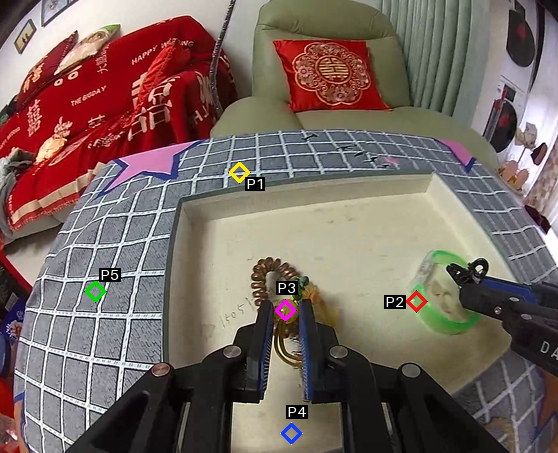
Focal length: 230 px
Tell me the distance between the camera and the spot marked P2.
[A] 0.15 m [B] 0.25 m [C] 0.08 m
A
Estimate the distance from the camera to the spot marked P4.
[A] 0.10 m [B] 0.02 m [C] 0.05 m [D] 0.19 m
A
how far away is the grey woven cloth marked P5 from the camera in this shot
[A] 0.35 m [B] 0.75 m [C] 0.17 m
C
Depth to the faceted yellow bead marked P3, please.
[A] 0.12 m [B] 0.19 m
A
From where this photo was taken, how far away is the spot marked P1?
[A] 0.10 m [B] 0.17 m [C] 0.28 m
C
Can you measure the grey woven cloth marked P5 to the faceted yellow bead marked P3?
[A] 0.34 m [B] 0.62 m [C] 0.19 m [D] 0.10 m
C
